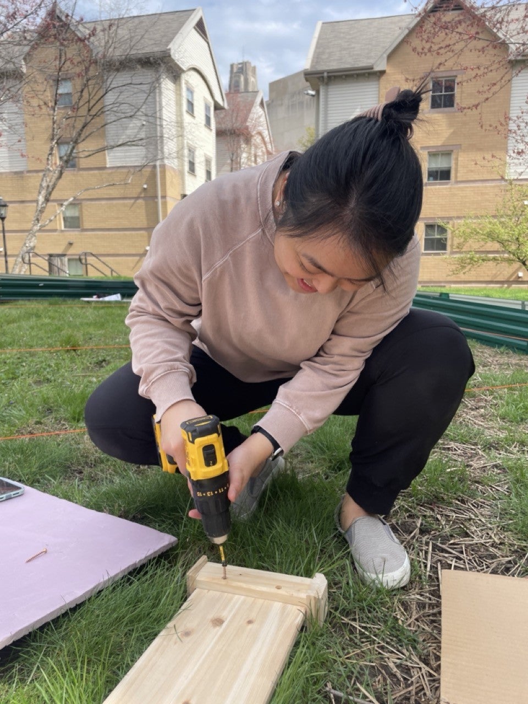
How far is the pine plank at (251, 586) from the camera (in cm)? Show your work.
Endpoints: (186, 573), (327, 606)
True size ≈ 38.9 cm
Size in the image = √((327 - 186)² + (606 - 573)²) = 145 px
Focal length ≈ 510 px
Depth = focal length × true size / size in the image = 510 × 38.9 / 145 = 136.8 cm
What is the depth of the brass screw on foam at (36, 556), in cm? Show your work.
Endpoints: (25, 563), (47, 549)
True size ≈ 7.7 cm
Size in the image = √((47 - 25)² + (563 - 549)²) = 26 px
Depth = focal length × true size / size in the image = 510 × 7.7 / 26 = 151.0 cm
